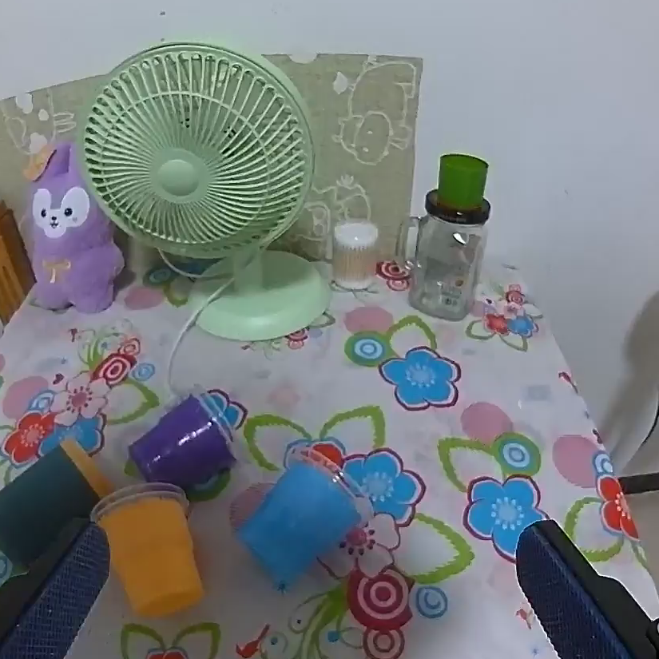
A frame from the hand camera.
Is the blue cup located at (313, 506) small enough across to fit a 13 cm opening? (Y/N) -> Y
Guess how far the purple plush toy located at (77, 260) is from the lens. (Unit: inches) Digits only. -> 21.7
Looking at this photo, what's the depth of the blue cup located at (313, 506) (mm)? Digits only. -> 327
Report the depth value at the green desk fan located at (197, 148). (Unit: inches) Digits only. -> 13.9
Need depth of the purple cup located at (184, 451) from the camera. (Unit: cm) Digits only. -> 37.4
